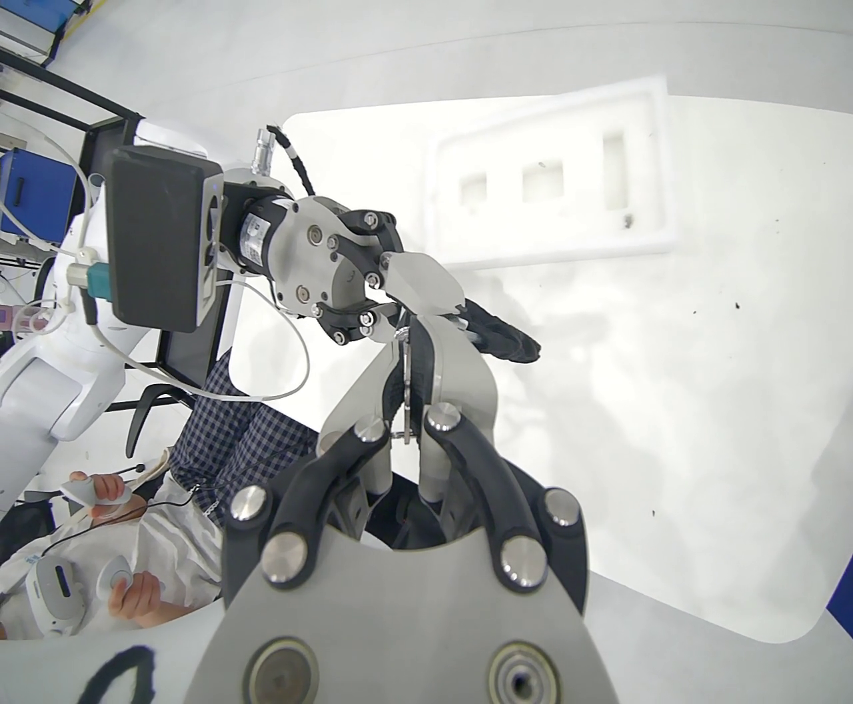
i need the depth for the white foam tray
39.0 cm.
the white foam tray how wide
21.6 cm.
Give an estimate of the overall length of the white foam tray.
30.8 cm.
